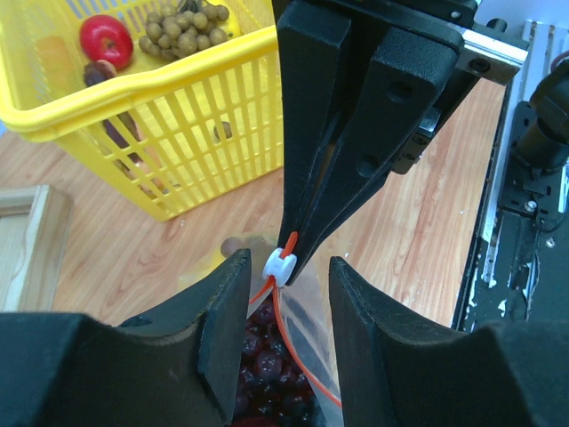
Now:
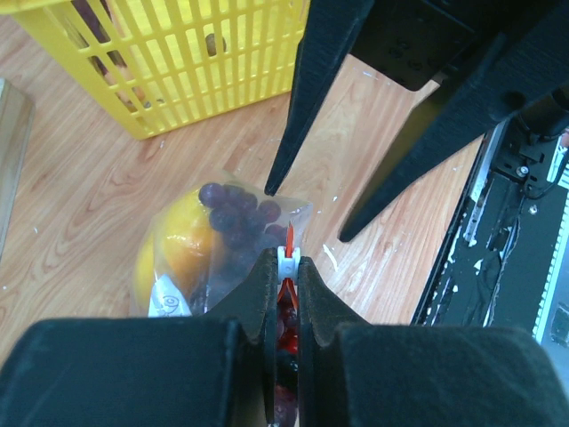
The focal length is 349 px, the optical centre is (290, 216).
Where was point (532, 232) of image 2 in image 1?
[554, 266]
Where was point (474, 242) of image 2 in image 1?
[494, 282]
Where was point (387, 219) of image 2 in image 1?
[400, 269]
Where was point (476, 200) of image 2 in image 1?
[488, 240]
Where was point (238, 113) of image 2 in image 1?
[248, 187]
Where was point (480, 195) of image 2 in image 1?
[492, 234]
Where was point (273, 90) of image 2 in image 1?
[277, 162]
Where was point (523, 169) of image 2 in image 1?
[531, 204]
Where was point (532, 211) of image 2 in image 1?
[550, 244]
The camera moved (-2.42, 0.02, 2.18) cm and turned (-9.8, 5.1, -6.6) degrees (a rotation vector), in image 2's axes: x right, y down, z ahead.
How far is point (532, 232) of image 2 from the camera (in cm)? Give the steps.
Match in image 1: (554, 266)
Lens distortion: small
Without the rotation = (554, 266) rotated by (9.8, -5.1, 6.6) degrees = (501, 231)
Shift in x = 501 − 532 = -31 px
Pixels from centre = 501 − 290 = 211 px
Depth = (focal length × move right − pixels from centre × move ahead) ÷ shift = (349 × (-2.42) − 211 × 2.18) ÷ (-31) = (-844.58 − 459.98) ÷ (-31) = -1304.56 ÷ (-31) = 42.1 cm
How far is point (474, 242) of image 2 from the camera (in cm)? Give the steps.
Match in image 1: (494, 282)
Lens distortion: small
Without the rotation = (494, 282) rotated by (9.8, -5.1, 6.6) degrees = (446, 240)
Shift in x = 446 − 474 = -28 px
Pixels from centre = 446 − 290 = 156 px
Depth = (focal length × move right − pixels from centre × move ahead) ÷ shift = (349 × (-2.42) − 156 × 2.18) ÷ (-28) = (-844.58 − 340.08) ÷ (-28) = -1184.66 ÷ (-28) = 42.3 cm
